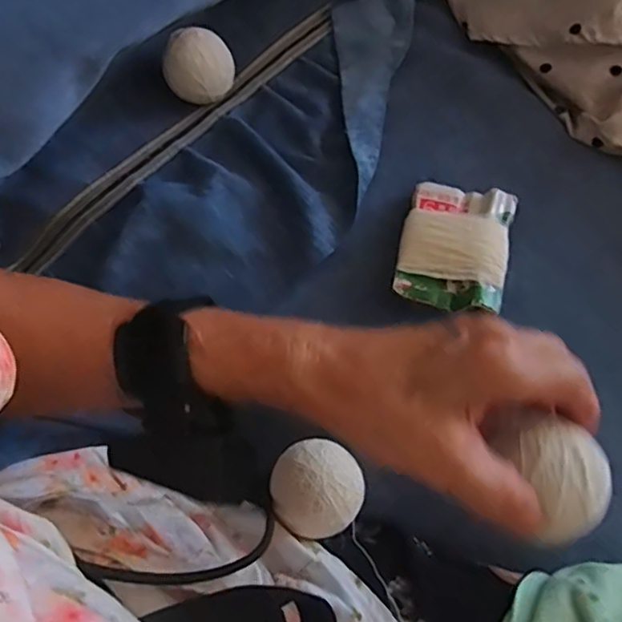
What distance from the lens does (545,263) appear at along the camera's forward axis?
442 mm

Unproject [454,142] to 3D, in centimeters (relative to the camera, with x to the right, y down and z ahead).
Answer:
(11.8, -13.9, 49.4)

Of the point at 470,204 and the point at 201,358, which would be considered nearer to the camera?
the point at 201,358

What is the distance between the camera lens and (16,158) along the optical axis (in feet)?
1.365

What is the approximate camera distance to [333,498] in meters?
0.346

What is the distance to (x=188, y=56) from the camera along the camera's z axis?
0.471m

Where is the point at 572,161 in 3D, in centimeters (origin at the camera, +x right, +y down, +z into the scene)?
(21.9, -12.5, 50.1)

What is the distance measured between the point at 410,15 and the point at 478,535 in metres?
0.449

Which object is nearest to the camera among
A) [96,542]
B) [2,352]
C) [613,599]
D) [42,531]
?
[2,352]

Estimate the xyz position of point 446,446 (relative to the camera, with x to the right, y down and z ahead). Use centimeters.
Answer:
(5.2, 5.2, 22.9)

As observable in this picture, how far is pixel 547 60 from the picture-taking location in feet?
1.704

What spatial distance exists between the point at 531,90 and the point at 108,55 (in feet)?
1.180

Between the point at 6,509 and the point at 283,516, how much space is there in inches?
6.25

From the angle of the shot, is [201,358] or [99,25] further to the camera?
[99,25]

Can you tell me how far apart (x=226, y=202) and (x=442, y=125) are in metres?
0.198

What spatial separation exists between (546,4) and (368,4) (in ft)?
0.510

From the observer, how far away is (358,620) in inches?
12.42

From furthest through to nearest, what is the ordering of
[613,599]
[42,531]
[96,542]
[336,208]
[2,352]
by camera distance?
[336,208] → [613,599] → [96,542] → [42,531] → [2,352]

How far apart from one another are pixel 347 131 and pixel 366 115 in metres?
0.027

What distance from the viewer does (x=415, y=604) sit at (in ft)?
1.080

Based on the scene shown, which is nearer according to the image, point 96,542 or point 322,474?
point 96,542

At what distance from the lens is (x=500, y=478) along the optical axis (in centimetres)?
23.6

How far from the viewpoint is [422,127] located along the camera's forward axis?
49.8cm
